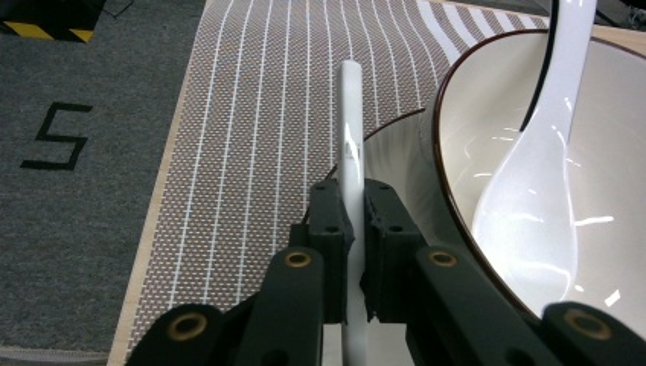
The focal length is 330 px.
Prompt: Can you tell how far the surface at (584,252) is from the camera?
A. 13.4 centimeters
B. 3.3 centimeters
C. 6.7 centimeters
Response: A

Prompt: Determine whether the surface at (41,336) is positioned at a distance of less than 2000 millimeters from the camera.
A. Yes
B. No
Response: A

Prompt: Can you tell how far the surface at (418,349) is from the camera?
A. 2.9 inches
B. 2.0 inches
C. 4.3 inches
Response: A

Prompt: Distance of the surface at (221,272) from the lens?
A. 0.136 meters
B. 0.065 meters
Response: A

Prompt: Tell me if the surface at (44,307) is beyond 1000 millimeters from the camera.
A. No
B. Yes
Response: A

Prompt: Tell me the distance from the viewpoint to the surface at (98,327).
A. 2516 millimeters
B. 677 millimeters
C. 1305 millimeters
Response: B

